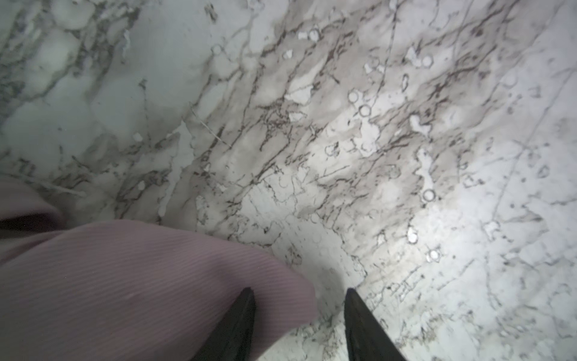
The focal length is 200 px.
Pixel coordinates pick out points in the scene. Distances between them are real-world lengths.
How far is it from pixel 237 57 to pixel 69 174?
11.0 cm

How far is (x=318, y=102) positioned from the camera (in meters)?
0.10

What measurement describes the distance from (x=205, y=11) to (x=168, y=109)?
0.05 metres

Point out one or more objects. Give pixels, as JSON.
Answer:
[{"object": "cloth", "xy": [125, 282]}]

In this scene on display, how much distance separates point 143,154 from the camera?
10.5cm

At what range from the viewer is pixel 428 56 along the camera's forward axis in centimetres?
9.0

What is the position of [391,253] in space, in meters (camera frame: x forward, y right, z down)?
(0.097, 0.046, 0.031)

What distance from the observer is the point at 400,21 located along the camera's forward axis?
8.9 cm

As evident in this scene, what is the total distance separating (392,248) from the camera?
9.7cm

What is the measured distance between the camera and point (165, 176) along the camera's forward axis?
10.5 centimetres

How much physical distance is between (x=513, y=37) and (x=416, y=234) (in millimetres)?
89

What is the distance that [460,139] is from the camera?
91 millimetres

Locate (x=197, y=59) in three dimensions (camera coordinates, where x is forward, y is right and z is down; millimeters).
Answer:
(99, -48, -57)

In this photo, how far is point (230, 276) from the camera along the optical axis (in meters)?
0.09

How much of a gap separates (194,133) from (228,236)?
0.05 m
